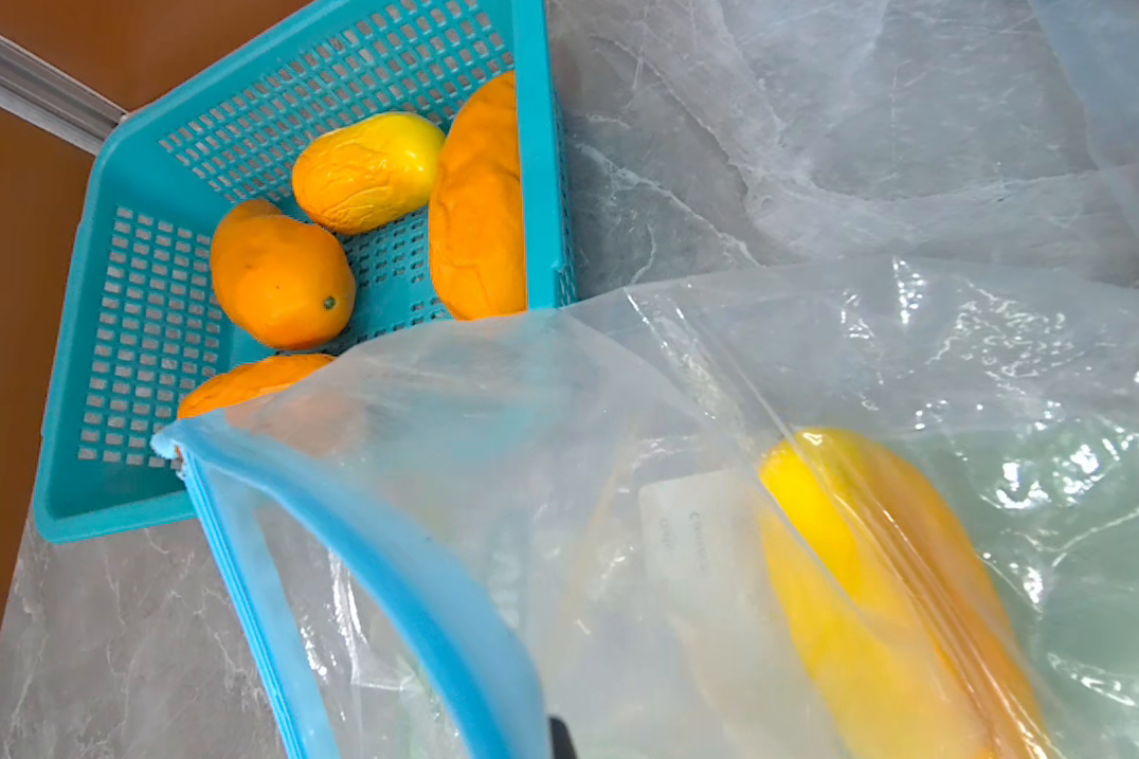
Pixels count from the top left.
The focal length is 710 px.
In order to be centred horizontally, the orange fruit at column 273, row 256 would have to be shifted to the right.
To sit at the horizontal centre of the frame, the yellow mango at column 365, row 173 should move right.
